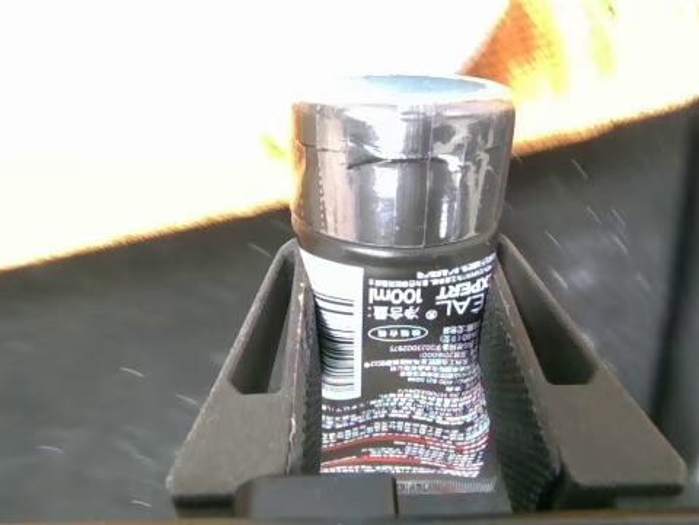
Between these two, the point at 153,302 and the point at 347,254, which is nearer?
the point at 347,254

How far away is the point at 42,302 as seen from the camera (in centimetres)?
25.6

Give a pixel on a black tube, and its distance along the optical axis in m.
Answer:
[398,263], 0.090 m

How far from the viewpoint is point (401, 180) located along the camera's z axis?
0.083 m

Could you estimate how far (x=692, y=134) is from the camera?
0.237 meters

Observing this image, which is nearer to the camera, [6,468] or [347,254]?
[347,254]

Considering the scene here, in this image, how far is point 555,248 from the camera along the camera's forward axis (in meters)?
0.244

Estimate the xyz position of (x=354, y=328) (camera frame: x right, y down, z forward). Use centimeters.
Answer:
(0.1, 1.4, 9.7)

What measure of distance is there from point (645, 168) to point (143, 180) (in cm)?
25.9

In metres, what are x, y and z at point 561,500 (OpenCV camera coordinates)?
(0.028, 0.032, 0.063)

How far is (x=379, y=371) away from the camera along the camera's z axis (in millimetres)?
100

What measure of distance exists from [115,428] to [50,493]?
54mm

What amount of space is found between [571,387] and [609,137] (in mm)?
209

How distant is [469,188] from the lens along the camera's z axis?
3.39 inches

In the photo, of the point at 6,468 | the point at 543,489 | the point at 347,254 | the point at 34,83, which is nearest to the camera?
the point at 543,489

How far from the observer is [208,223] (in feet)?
0.820

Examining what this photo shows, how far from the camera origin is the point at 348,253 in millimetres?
91

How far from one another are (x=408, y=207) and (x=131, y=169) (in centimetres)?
20.4
